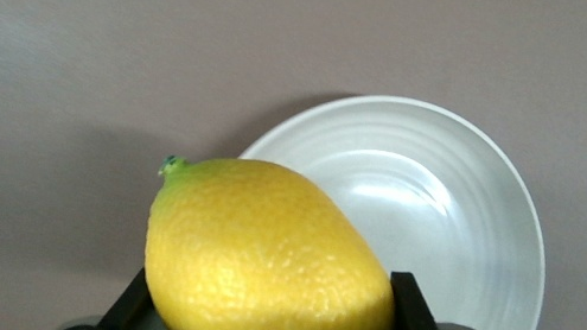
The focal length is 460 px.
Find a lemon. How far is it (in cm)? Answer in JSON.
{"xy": [273, 296], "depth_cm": 11.9}
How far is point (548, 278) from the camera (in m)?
0.294
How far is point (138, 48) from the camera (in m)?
0.236
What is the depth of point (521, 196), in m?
0.264
